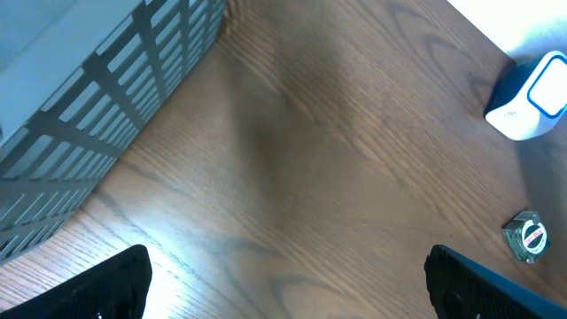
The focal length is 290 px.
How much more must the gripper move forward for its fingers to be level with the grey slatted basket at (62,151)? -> 97 millimetres from the fingertips.
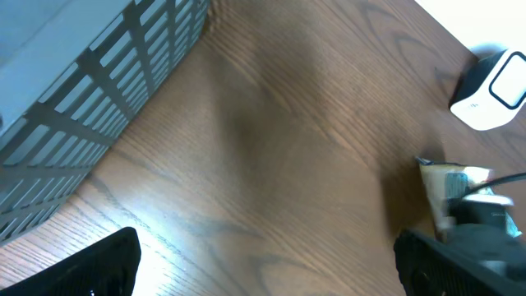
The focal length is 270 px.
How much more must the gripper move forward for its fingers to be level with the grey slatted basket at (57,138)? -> 96 millimetres from the fingertips.
